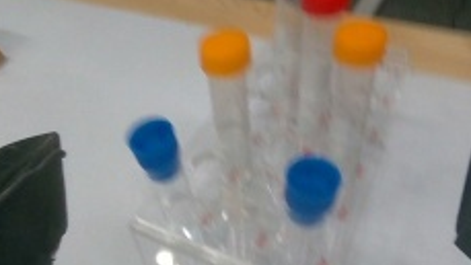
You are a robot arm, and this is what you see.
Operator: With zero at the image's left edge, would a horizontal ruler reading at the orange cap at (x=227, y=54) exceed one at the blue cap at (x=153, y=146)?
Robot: Yes.
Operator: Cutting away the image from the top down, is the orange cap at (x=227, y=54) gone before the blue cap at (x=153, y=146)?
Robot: Yes.
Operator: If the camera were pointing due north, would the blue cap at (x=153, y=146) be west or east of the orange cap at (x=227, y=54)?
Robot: West.
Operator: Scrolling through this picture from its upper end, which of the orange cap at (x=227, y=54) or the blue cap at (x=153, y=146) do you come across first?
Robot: The orange cap.
